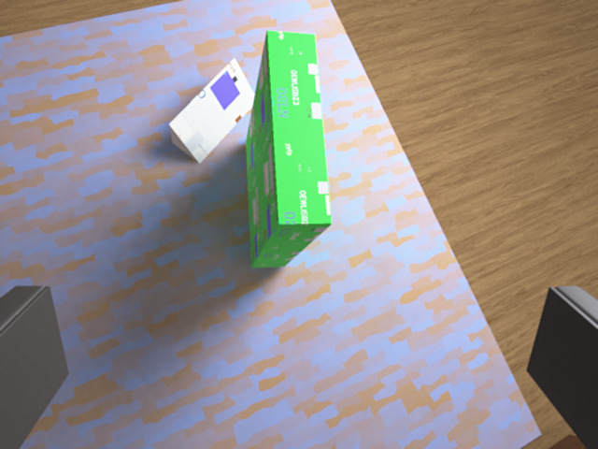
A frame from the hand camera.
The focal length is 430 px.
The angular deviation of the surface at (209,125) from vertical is 41 degrees.
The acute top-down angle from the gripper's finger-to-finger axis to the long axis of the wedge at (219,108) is 54 degrees.
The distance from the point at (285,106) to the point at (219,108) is 0.241 m.
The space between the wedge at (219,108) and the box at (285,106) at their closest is 0.027 m.
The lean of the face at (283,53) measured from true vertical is 90 degrees.
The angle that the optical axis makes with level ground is 72 degrees.
